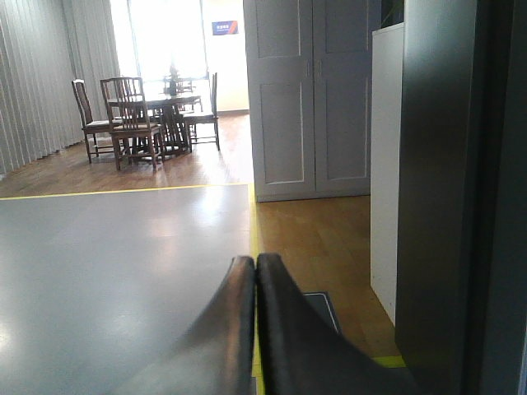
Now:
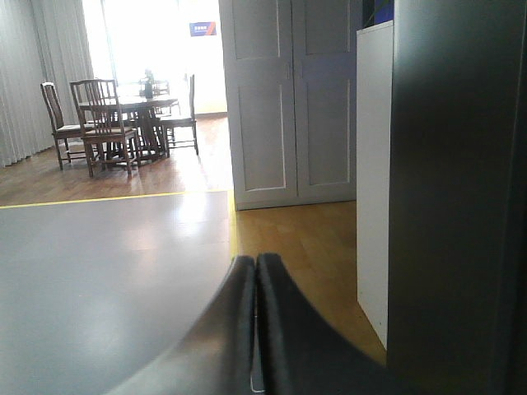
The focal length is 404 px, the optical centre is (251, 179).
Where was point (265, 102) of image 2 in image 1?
[285, 99]
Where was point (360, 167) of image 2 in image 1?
[374, 159]
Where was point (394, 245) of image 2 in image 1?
[401, 229]
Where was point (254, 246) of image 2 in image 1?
[274, 235]
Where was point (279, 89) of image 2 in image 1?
[299, 86]
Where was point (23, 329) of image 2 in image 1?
[62, 304]
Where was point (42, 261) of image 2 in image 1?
[76, 245]
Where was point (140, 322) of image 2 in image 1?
[168, 300]
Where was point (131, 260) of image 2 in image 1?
[158, 246]
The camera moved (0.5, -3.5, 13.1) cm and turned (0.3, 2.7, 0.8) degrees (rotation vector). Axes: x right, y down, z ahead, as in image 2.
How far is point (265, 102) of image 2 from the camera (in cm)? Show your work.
In image 1: (285, 99)
Lens distortion: small
With the camera's turn undone = (285, 99) rotated by (-0.3, -2.7, -0.8) degrees = (265, 101)
Parallax in y = 101 - 102 = -1 px, too small to triangulate
Estimated depth ≈ 271.6 cm
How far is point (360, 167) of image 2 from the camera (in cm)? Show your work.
In image 1: (374, 159)
Lens distortion: small
With the camera's turn undone = (374, 159) rotated by (-0.3, -2.7, -0.8) degrees = (353, 160)
Parallax in x = 353 - 360 = -7 px, too small to triangulate
Estimated depth ≈ 159.9 cm
